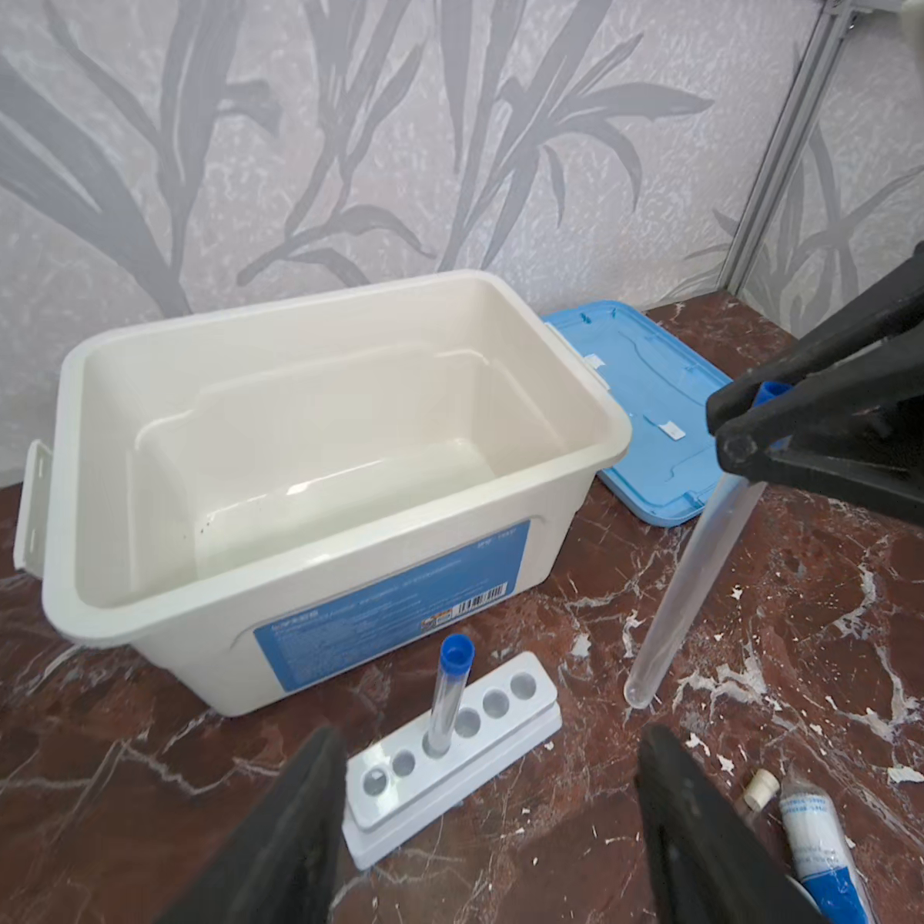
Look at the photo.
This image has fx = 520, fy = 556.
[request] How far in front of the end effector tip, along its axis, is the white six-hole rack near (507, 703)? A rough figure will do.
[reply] Approximately 18 cm.
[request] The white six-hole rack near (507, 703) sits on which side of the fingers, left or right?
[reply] Right.
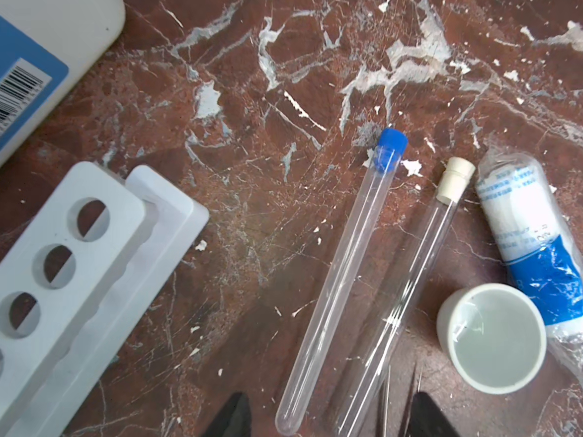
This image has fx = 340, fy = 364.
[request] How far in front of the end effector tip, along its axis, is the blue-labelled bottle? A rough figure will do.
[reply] Approximately 8 cm.
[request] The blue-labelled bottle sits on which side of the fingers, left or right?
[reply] Right.
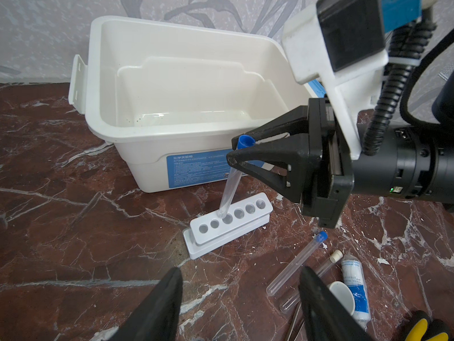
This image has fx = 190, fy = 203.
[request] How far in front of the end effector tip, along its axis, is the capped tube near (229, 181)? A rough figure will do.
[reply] Approximately 14 cm.
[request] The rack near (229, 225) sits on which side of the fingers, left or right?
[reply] Left.
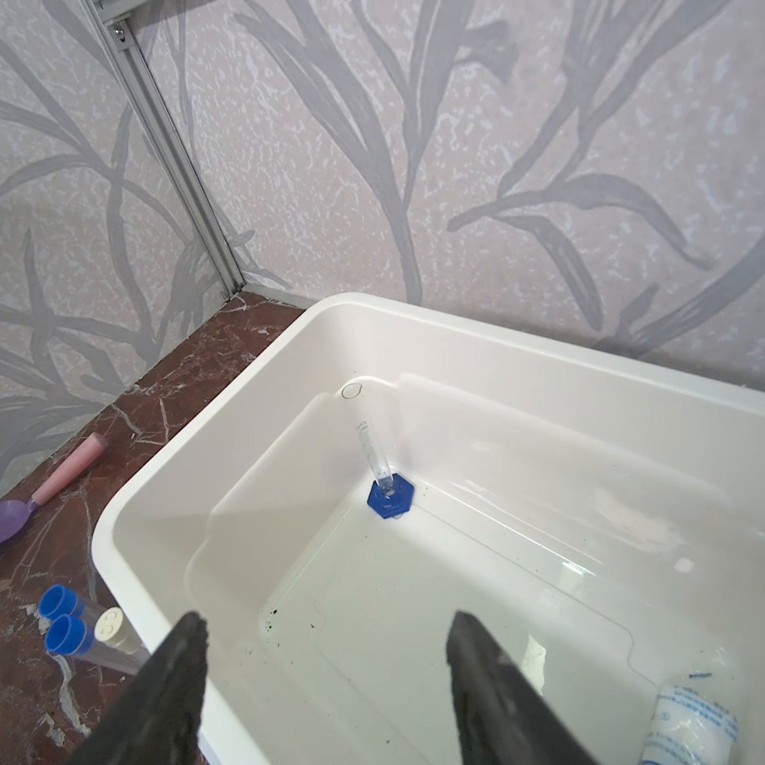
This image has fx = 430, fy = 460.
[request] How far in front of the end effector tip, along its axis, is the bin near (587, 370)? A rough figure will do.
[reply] Approximately 14 cm.
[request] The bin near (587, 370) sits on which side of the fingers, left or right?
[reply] Right.
